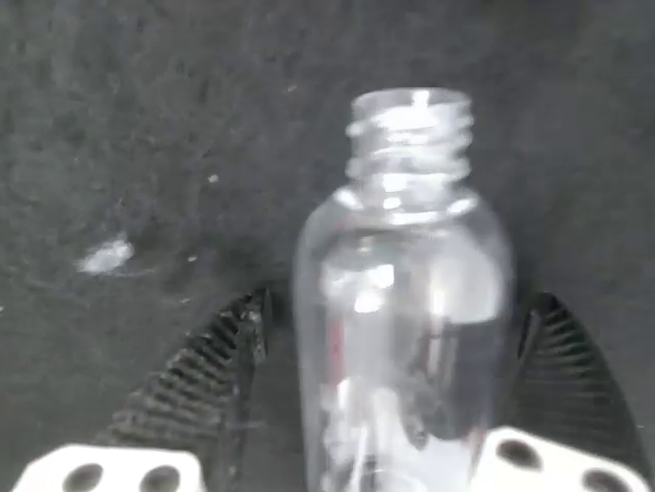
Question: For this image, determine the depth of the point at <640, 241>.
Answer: 11.6 cm

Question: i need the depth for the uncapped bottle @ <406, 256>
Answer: 10.8 cm

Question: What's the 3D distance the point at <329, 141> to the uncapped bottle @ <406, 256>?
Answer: 3.1 cm

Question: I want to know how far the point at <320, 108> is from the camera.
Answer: 10.1 cm

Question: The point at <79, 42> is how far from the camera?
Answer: 9.4 cm

